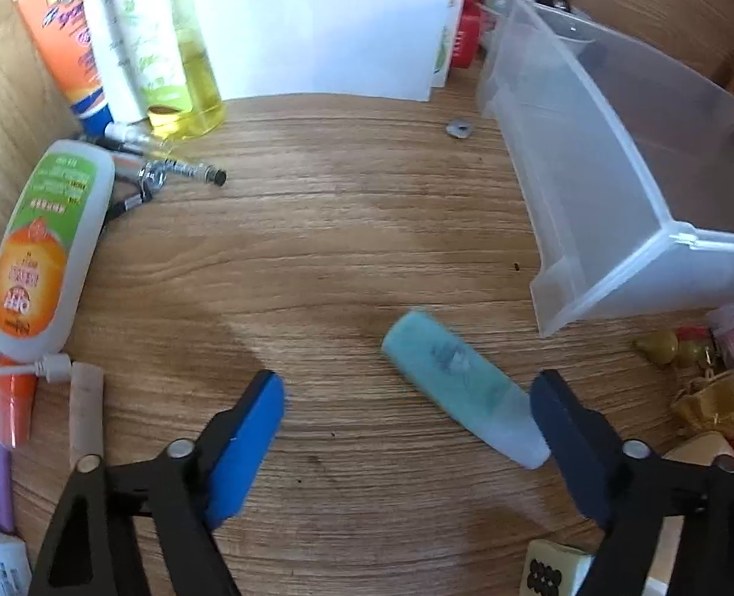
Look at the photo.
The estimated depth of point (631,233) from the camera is 3 inches.
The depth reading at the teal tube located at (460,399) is 4 inches.
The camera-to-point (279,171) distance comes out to 7 inches.
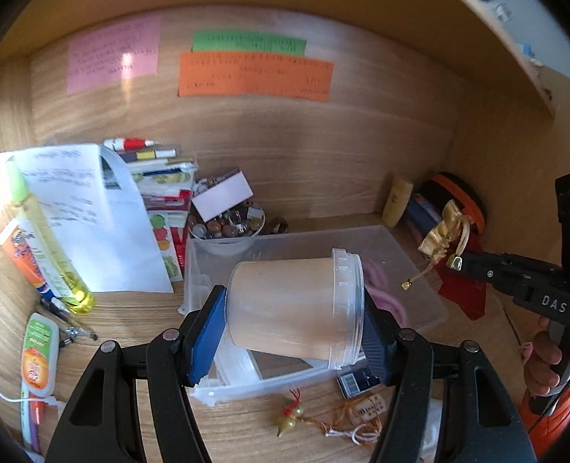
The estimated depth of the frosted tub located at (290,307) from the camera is 4 inches.
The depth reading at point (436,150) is 16 inches.
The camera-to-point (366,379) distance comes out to 8 inches.
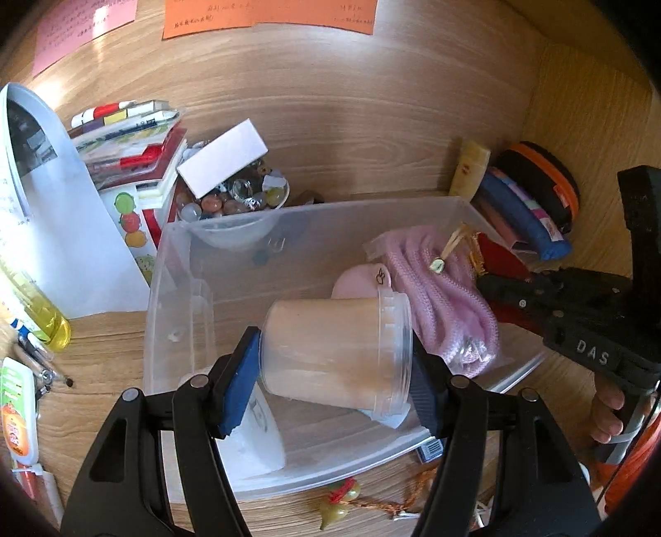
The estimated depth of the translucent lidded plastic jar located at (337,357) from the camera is 4 inches.
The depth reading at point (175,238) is 6 inches.
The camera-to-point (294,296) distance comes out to 8 inches.
